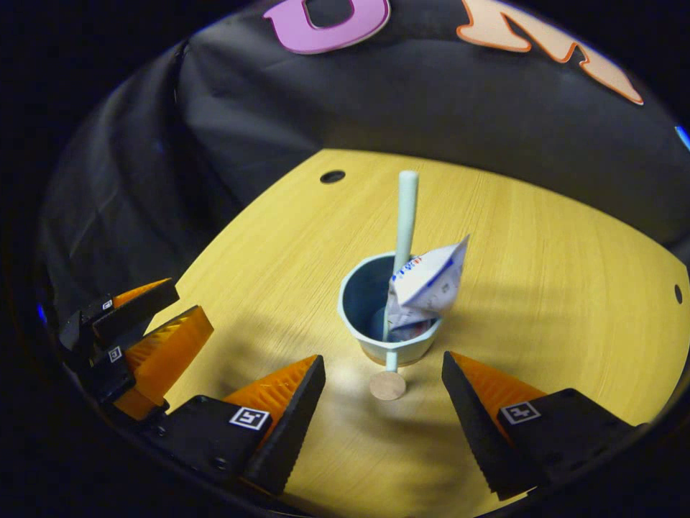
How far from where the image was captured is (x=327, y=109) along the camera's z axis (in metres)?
0.38

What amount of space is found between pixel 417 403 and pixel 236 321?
0.835 feet

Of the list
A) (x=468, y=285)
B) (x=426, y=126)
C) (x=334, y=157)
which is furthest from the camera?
(x=334, y=157)

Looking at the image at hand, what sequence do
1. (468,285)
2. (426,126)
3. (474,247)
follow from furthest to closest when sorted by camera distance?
1. (426,126)
2. (474,247)
3. (468,285)

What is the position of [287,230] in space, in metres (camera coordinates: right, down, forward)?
(-0.096, -0.053, 0.371)

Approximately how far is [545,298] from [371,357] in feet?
0.75

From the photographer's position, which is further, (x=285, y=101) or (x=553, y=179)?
(x=285, y=101)

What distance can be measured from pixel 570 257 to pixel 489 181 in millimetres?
224

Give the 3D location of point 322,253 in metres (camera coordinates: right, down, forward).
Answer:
(-0.032, -0.009, 0.325)

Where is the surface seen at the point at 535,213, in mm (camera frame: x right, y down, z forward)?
(314, -93, 283)

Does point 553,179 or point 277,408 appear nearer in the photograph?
point 277,408

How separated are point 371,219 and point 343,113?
0.901 ft

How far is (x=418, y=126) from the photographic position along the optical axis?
0.35 metres

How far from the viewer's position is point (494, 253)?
25.9 cm

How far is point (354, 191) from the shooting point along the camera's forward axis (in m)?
0.41

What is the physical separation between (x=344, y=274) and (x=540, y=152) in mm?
424

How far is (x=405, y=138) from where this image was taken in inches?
15.59

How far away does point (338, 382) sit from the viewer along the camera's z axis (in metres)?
0.21

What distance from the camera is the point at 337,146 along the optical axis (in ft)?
1.60

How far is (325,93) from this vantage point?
33.8 centimetres

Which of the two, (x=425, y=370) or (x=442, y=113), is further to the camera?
(x=442, y=113)

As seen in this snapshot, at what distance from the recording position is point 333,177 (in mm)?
451

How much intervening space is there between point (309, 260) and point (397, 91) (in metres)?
0.36
